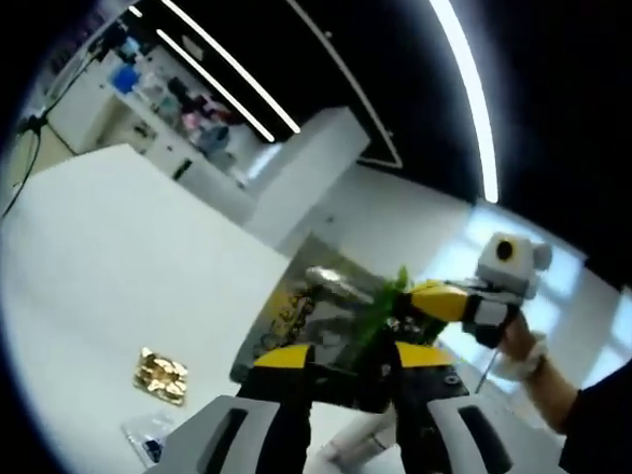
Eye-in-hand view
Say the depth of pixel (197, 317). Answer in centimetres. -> The camera is 32.9 cm from pixel (197, 317).
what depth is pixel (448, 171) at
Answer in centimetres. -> 267.9 cm or so.
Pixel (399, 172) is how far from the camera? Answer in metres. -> It's 3.225 m away.
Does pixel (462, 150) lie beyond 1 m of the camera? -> yes
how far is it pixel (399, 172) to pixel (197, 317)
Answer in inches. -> approx 135.0 in
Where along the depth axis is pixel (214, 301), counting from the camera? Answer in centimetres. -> I'd say 41.6 cm.
